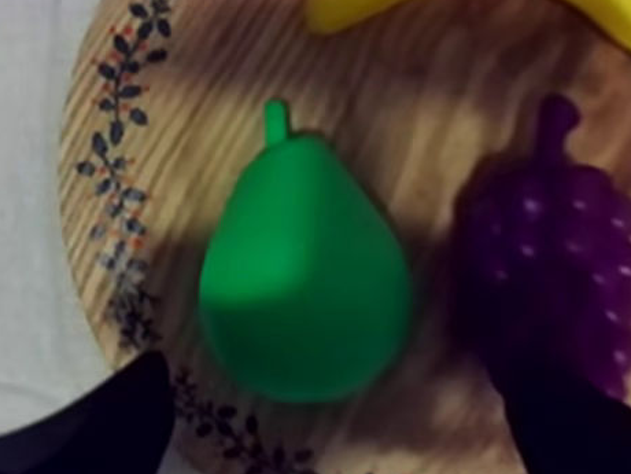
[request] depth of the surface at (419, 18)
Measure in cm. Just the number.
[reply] 17.7
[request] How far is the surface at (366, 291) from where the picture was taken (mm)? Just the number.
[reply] 137
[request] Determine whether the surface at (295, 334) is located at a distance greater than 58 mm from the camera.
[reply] Yes
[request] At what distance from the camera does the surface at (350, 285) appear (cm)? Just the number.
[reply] 13.5
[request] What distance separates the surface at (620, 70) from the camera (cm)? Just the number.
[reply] 17.9
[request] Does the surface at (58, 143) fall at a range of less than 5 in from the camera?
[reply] No
